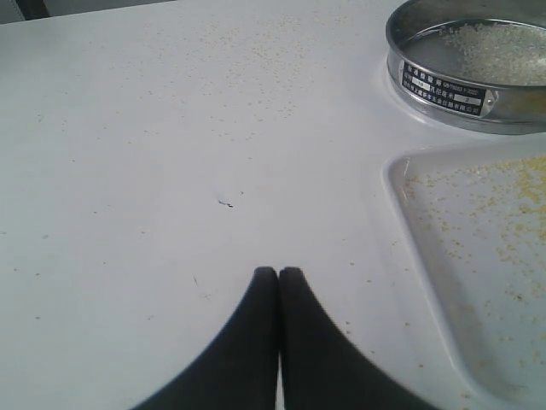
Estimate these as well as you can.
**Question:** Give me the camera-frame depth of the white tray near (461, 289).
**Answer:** 249 millimeters

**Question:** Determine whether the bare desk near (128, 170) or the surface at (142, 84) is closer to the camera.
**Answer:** The bare desk near (128, 170)

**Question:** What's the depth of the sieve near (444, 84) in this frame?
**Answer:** 342 millimeters

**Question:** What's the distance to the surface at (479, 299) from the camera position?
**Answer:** 243 millimeters

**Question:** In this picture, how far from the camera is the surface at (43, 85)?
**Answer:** 492 millimeters

